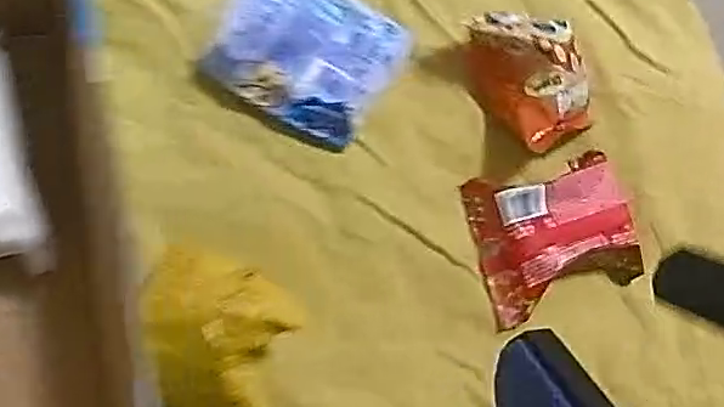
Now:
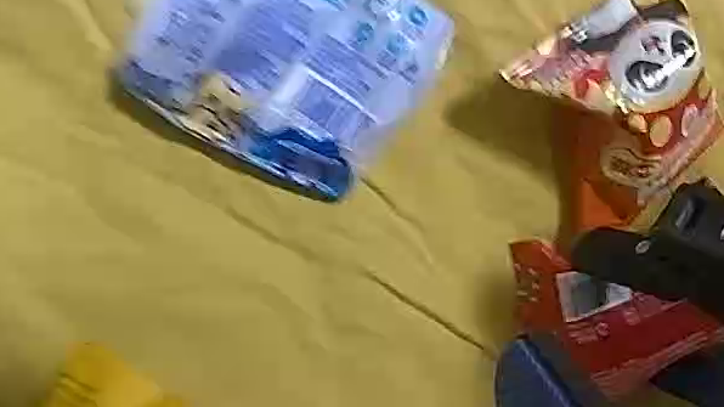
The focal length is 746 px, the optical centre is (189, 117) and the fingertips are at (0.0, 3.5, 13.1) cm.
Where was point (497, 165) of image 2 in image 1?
[443, 135]
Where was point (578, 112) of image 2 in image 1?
[490, 82]
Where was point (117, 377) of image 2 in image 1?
[203, 263]
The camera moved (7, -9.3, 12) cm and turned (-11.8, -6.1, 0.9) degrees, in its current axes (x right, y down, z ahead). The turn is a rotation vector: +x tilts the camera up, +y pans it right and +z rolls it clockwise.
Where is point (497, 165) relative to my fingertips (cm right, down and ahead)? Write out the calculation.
In image 1: (443, 135)
Lens distortion: noticeable, but triangulation still works here
Without the rotation = (443, 135) rotated by (11.8, 6.1, -0.9) degrees = (540, -28)
Disparity in y = -28 − 165 = -193 px
Pixels from centre = -28 − 117 = -145 px
Depth = (focal length × move down − pixels from centre × move ahead) / disparity = (746 × (-9.3) − (-145) × 12) / (-193) = (-6937.8 − (-1740)) / (-193) = -5197.8 / (-193) = 26.9 cm
Right of the camera ≈ 11.8 cm
Down from the camera ≈ 1.9 cm
From the fingertips = (right, down, depth) − fingertips = (11.8, 1.9, 26.9) − (0.0, 3.5, 13.1) = (11.8, -1.6, 13.8) cm
Between the fingers? no
